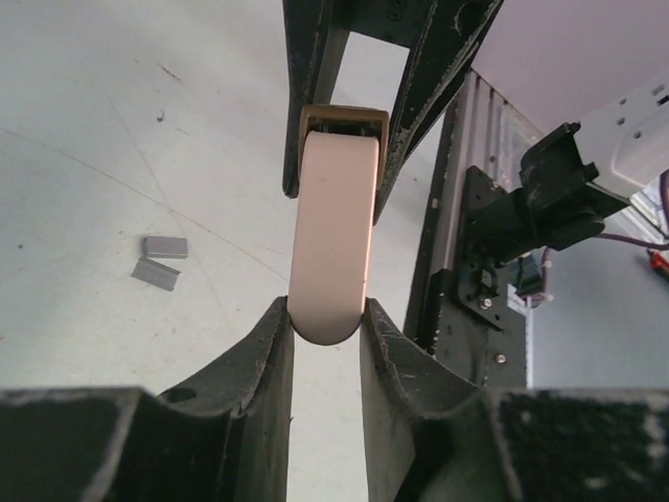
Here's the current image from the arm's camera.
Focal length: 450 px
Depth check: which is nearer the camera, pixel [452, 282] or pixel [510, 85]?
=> Pixel [452, 282]
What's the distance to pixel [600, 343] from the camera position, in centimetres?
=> 55.4 cm
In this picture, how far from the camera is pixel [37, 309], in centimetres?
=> 23.9 cm
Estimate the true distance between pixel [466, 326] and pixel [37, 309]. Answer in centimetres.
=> 34.2 cm
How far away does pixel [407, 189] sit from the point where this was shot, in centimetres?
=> 46.7 cm
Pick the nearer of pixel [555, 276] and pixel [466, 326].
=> Pixel [466, 326]
